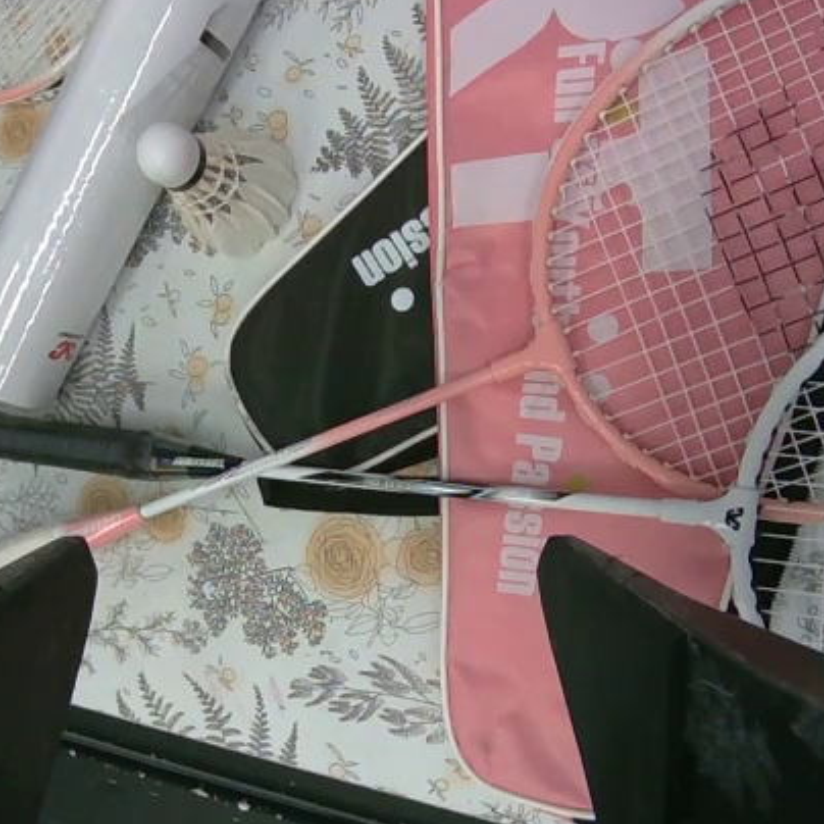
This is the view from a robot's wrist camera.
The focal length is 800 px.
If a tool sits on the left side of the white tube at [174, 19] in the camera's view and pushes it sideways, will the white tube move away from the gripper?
no
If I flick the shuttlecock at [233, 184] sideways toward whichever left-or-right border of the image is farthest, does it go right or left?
right
